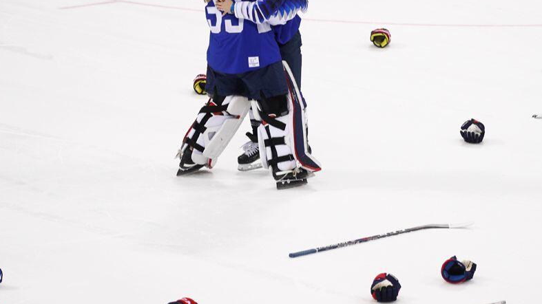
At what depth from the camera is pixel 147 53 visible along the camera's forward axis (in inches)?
675

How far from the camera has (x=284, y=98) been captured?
11.5 m

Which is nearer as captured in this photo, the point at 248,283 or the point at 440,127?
the point at 248,283

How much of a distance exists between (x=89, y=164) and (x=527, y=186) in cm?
248

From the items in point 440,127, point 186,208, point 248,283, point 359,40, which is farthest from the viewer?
point 359,40

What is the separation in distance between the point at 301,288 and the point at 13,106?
5.56 m

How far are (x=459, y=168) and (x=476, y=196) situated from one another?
90 cm

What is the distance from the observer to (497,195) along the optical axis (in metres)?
11.3

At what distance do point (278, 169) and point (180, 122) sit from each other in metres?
2.39

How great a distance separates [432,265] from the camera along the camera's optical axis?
9.63 metres

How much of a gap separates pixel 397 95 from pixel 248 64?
3982mm

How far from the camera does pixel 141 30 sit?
728 inches

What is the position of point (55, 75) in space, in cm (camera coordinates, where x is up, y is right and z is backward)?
(56, -156, -1591)

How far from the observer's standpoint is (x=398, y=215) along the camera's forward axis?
1080 cm

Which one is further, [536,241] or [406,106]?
[406,106]

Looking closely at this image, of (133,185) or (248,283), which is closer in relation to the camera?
(248,283)

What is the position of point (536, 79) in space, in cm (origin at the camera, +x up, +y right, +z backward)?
(53, 192, -1590)

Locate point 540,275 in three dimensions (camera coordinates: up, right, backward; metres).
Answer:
(-0.53, 1.15, -9.34)

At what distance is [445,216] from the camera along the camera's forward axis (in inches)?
423

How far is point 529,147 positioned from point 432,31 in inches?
233

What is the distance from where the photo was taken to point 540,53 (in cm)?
1729

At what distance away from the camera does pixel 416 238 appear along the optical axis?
1023cm

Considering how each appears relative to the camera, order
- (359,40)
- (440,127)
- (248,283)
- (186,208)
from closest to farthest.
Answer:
(248,283) → (186,208) → (440,127) → (359,40)
